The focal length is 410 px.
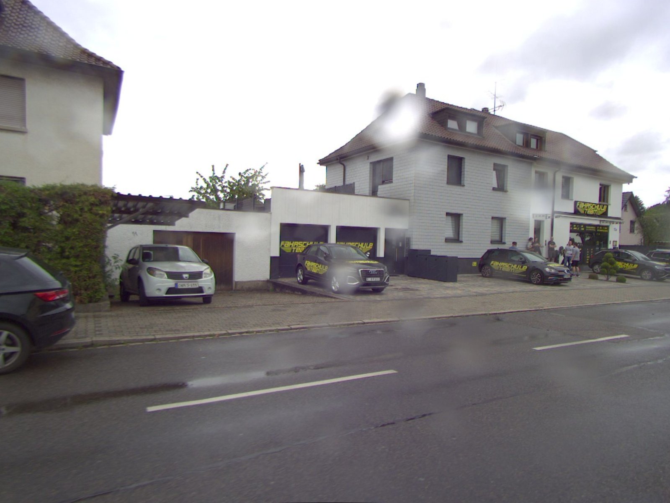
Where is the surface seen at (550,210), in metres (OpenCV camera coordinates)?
(13.31, -2.46, 25.66)

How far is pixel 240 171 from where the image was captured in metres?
31.8

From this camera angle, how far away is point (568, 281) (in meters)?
18.4

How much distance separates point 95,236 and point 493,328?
8068 millimetres

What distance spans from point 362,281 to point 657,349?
7505 mm

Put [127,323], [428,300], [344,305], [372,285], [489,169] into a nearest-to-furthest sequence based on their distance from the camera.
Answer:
[127,323]
[344,305]
[428,300]
[372,285]
[489,169]

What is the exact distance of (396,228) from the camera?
20.3 metres

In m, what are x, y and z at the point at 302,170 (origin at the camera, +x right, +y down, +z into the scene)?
(-1.57, -3.72, 19.71)

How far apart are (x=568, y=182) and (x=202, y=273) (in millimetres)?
25614

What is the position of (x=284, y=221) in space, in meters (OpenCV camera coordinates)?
(-2.12, -1.18, 17.24)

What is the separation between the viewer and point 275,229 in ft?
55.1

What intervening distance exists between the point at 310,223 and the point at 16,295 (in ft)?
44.0

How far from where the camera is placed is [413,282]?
15.7 m

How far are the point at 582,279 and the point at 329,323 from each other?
53.4 feet

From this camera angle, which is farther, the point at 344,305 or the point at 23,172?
the point at 23,172

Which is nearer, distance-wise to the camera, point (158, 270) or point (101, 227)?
point (101, 227)

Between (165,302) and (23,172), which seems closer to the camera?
(165,302)

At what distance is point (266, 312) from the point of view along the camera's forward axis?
887 cm

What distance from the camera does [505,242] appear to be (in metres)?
23.8

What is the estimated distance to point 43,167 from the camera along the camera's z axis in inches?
494

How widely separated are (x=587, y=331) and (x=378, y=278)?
5962 millimetres

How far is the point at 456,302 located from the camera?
1150 cm

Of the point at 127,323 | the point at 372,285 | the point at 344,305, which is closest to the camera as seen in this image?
the point at 127,323
